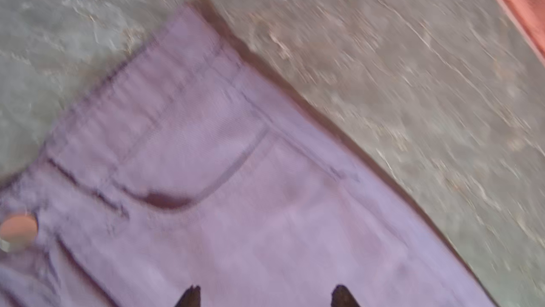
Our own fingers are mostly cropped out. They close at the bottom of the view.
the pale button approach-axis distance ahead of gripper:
0.070 metres
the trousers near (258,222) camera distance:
0.213 metres
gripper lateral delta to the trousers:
Left by 0.006 metres
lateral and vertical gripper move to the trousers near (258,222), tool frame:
Left by 0.006 metres, down by 0.060 metres
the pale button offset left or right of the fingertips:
Left by 0.152 metres
